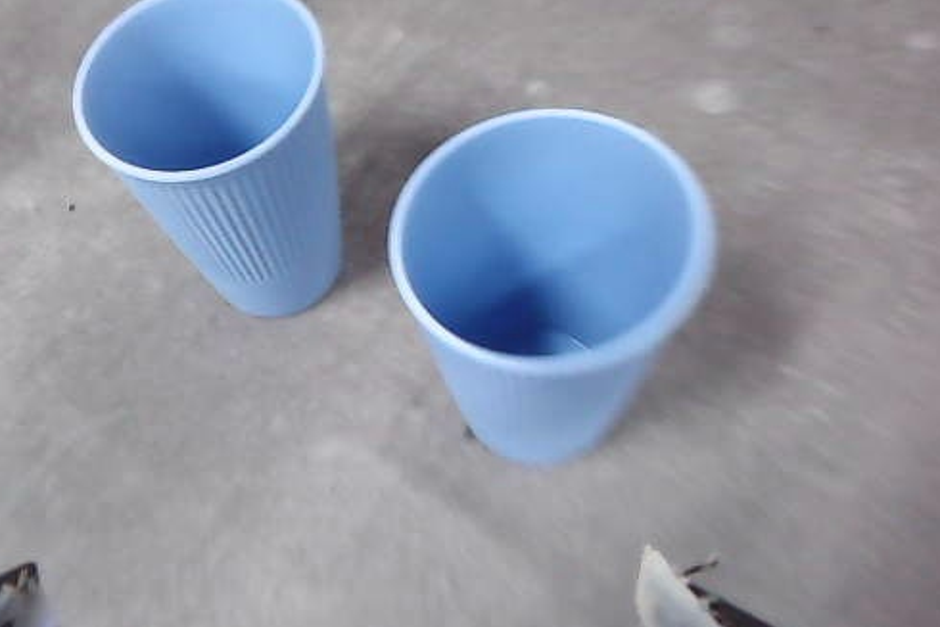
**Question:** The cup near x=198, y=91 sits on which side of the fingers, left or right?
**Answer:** left

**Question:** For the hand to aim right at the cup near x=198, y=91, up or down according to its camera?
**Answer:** up

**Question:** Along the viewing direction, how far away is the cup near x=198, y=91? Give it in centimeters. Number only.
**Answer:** 31.7

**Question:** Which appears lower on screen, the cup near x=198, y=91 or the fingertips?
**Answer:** the fingertips

